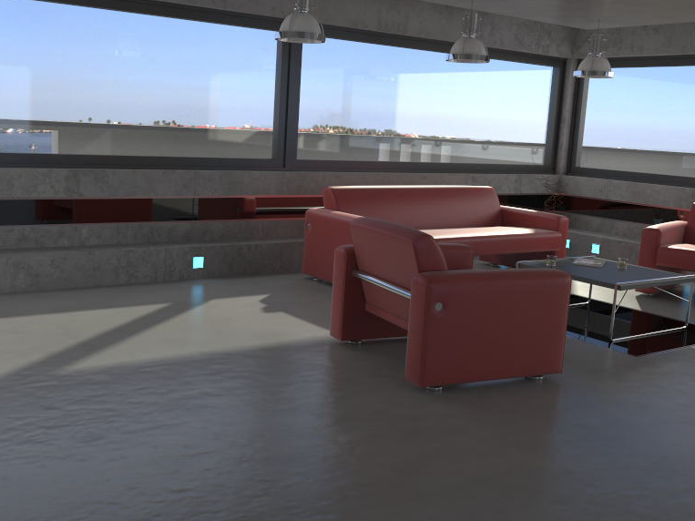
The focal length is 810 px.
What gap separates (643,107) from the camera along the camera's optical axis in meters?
9.92

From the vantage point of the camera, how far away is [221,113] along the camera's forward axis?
7.73 meters

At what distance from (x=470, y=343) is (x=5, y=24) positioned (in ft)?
15.0

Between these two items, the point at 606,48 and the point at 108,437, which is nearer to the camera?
the point at 108,437

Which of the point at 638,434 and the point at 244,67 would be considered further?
the point at 244,67

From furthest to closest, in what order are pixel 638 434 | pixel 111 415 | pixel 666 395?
pixel 666 395
pixel 638 434
pixel 111 415

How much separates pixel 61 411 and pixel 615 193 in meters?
7.89

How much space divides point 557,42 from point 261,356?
6920mm

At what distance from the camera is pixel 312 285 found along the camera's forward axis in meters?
7.38

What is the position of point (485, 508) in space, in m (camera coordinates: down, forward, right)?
(0.98, 3.23, 0.55)

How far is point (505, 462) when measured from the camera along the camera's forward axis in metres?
3.70

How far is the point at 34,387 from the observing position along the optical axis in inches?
166

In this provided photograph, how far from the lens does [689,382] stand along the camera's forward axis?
5145 mm

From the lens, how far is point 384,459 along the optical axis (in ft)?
11.9

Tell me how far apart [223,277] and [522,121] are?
15.7ft

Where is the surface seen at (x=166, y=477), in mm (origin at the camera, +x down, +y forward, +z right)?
(890, 3290, -743)

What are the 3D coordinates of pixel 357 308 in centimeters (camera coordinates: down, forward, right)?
(32, 540, 7)

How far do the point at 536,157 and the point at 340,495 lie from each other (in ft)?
26.5

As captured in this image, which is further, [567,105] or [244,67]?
[567,105]

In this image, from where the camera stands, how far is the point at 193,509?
304 cm

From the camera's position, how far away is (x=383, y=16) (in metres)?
8.53

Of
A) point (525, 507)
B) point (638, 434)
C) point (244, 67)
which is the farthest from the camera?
point (244, 67)

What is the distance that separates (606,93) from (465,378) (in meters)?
6.81
